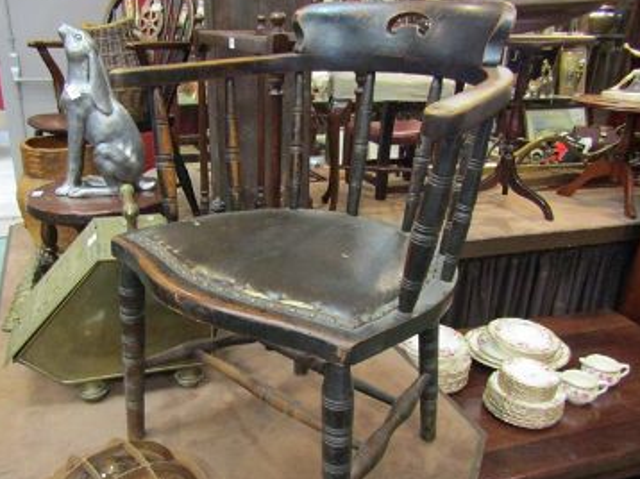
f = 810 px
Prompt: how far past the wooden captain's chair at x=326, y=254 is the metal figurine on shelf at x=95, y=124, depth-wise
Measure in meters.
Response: 0.45 m

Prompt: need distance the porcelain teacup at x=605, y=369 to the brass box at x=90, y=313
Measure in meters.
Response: 1.08 m

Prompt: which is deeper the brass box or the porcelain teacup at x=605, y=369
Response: the porcelain teacup

